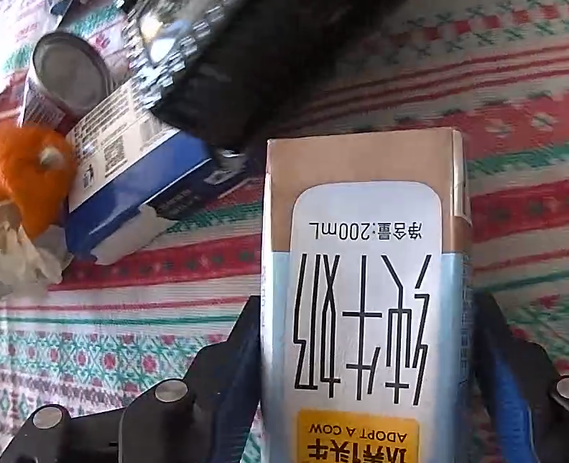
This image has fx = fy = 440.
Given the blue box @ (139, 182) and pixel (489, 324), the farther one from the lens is the blue box @ (139, 182).
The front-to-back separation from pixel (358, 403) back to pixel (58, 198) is 2.8 in.
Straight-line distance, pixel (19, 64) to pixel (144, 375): 9.2 in.
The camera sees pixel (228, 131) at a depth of 4.7 in.
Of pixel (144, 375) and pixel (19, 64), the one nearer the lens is pixel (144, 375).
